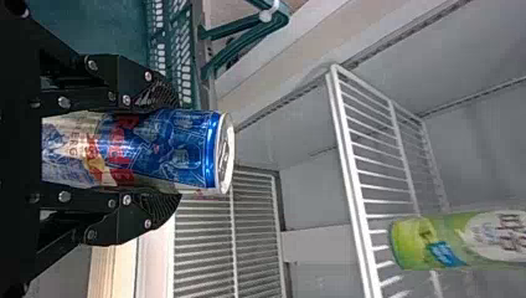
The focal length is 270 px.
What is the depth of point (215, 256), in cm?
64.8
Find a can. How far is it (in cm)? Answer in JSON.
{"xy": [476, 239], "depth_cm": 24.5}
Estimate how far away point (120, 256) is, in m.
0.514
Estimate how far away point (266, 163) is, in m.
0.783
